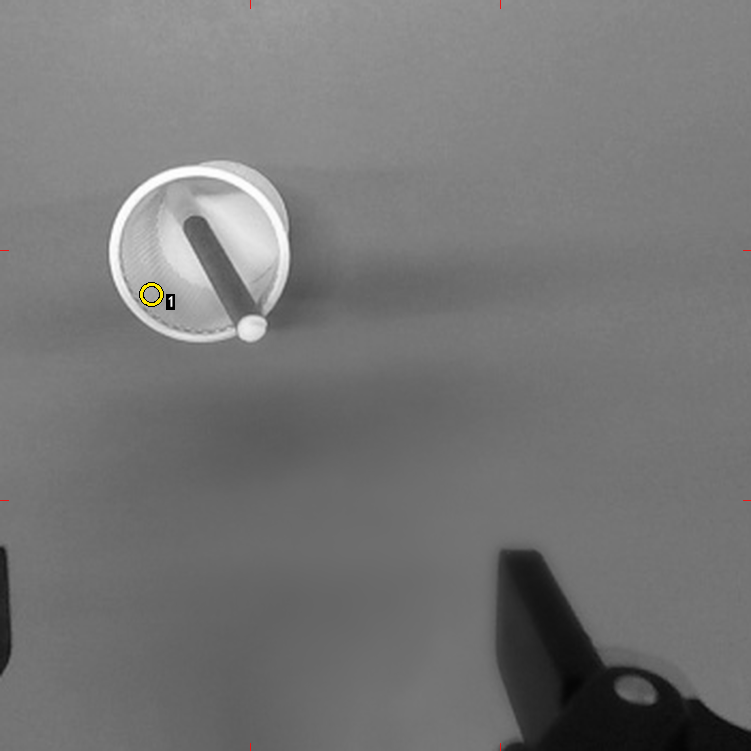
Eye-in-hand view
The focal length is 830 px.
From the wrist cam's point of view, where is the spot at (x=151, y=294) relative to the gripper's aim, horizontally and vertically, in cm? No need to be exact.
left: 7, up: 2
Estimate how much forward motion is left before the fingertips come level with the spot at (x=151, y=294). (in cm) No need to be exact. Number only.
28
